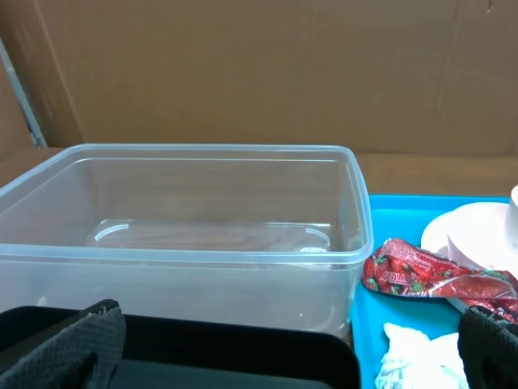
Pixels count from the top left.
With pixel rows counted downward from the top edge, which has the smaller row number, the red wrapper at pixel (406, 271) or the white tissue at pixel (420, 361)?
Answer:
The red wrapper.
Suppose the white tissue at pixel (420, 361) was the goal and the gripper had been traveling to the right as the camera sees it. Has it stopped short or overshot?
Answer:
Stopped short.
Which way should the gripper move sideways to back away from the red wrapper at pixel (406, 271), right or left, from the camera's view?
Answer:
Left.
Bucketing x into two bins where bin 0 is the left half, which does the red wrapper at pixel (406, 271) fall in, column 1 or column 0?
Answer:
Column 1.
